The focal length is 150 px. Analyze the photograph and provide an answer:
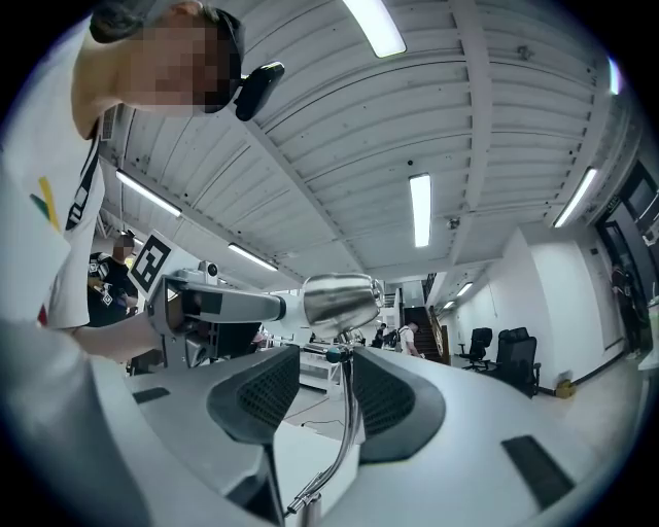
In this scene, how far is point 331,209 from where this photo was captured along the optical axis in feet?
7.632

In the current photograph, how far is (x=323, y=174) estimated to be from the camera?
179.1 centimetres

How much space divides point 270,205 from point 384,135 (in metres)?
1.833

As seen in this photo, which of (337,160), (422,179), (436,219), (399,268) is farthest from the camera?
(399,268)

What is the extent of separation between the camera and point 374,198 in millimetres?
2048

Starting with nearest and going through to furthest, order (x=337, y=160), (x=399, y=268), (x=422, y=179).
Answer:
(x=422, y=179) → (x=337, y=160) → (x=399, y=268)

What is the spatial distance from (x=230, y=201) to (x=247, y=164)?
811 millimetres

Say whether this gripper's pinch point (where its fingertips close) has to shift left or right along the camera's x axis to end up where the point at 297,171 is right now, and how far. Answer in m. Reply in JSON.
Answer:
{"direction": "left", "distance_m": 0.362}

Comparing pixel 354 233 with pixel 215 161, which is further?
pixel 354 233

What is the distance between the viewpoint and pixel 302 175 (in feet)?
5.981

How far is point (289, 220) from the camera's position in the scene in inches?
101.67

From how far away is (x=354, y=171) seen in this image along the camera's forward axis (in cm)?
171.7

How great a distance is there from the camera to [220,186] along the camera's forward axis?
1909 millimetres

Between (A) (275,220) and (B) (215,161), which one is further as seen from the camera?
(A) (275,220)

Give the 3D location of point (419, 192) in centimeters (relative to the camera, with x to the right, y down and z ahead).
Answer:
(99.0, -79.2, 141.6)

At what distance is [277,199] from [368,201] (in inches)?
52.58

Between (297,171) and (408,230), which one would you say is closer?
(297,171)

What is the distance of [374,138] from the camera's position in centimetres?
132.5

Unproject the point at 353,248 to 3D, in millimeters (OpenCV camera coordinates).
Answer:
(582, -403, 3248)

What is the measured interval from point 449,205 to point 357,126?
1771 mm

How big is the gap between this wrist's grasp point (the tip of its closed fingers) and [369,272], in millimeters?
4056

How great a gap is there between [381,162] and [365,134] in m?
0.385

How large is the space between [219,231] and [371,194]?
2.817 meters

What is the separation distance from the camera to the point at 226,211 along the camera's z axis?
239.2 cm

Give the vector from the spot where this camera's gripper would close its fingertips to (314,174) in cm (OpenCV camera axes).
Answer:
(-14.0, -123.8, 169.6)

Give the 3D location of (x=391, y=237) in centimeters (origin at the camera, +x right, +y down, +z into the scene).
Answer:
(124.2, -57.6, 279.2)
